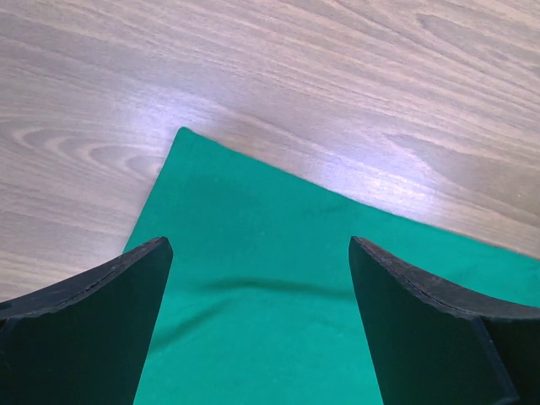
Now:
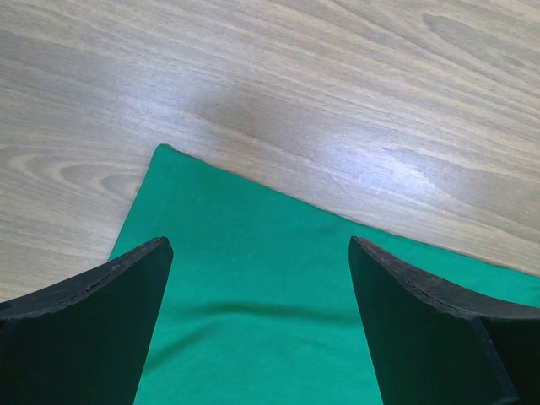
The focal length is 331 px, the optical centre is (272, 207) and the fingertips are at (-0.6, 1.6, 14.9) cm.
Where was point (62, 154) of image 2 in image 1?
[92, 137]
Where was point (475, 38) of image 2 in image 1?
[463, 34]
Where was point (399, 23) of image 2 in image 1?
[395, 21]
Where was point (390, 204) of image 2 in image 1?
[391, 186]
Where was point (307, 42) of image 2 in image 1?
[314, 37]
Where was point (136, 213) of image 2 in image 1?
[157, 192]
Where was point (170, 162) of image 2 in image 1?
[190, 145]
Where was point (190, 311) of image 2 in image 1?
[206, 286]
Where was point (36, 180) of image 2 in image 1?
[68, 161]
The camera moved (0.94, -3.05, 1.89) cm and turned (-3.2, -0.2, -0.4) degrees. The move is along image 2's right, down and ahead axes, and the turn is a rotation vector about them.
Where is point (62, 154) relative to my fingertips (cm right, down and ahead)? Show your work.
In image 1: (92, 137)
Lens distortion: small
Corrected for the turn = (92, 137) rotated by (3.2, 0.2, 0.4) degrees = (92, 116)
Shift in y = 116 - 154 = -38 px
Pixels from centre = 116 - 207 = -91 px
Depth = (focal length * move down - pixels from centre * move ahead) / shift = (331 * (-3.05) - (-91) * 1.89) / (-38) = (-1009.55 - (-171.99)) / (-38) = -837.56 / (-38) = 22.0 cm
Right of the camera: about -14.1 cm
Down from the camera: about -3.5 cm
Offset = (right, down, depth) - fingertips = (-14.1, -3.5, 22.0) - (-0.6, 1.6, 14.9) = (-13.5, -5.1, 7.1) cm
Is that point where the fingertips would close? no
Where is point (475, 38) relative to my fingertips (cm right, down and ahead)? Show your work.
In image 1: (463, 34)
Lens distortion: small
Corrected for the turn = (463, 34) rotated by (3.2, 0.2, 0.4) degrees = (472, 11)
Shift in y = 11 - 38 = -27 px
Pixels from centre = 11 - 207 = -196 px
Depth = (focal length * move down - pixels from centre * move ahead) / shift = (331 * (-3.05) - (-196) * 1.89) / (-27) = (-1009.55 - (-370.44)) / (-27) = -639.11 / (-27) = 23.7 cm
Right of the camera: about 14.7 cm
Down from the camera: about -12.2 cm
Offset = (right, down, depth) - fingertips = (14.7, -12.2, 23.7) - (-0.6, 1.6, 14.9) = (15.3, -13.8, 8.8) cm
Is that point where the fingertips would close? no
